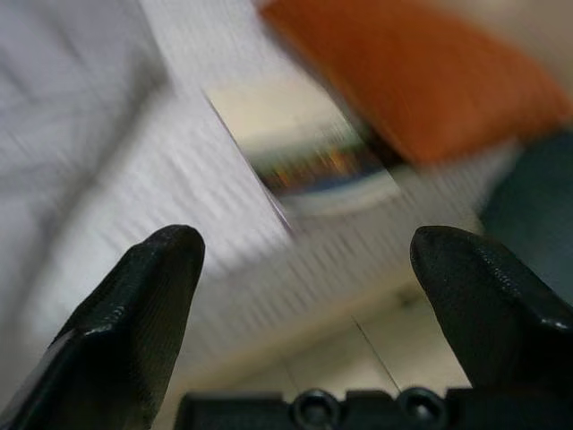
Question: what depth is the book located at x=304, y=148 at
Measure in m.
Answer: 0.510

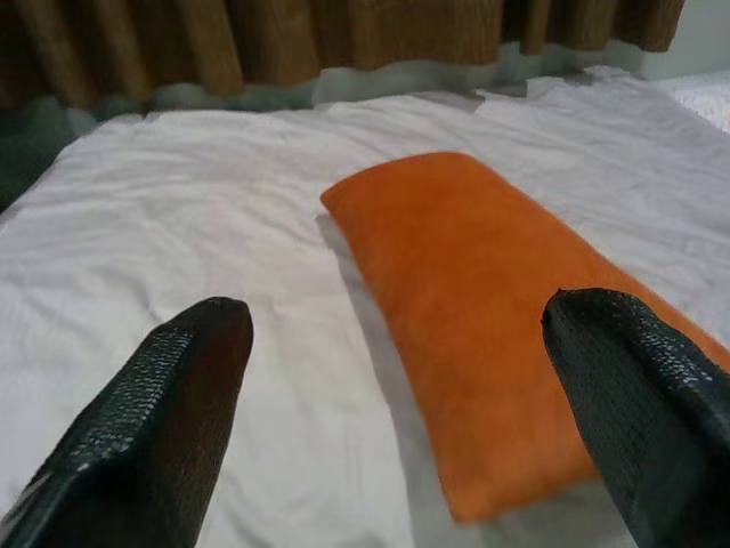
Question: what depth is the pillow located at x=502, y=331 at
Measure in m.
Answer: 0.327

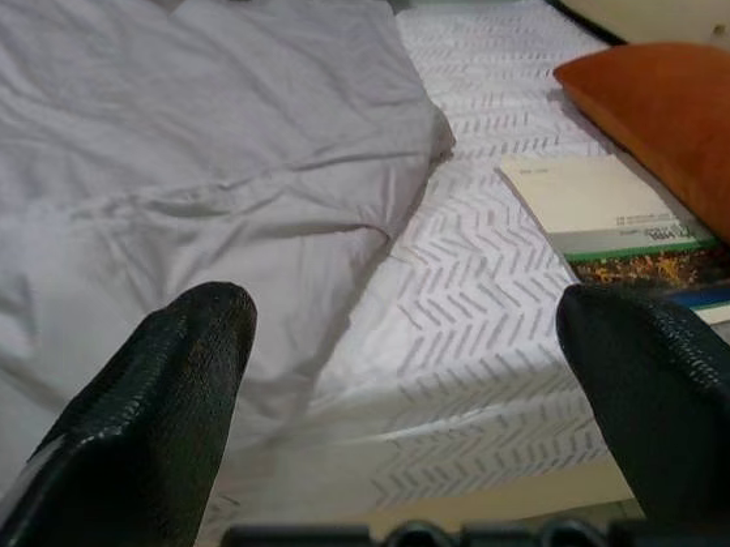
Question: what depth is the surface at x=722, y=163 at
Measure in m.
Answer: 0.526

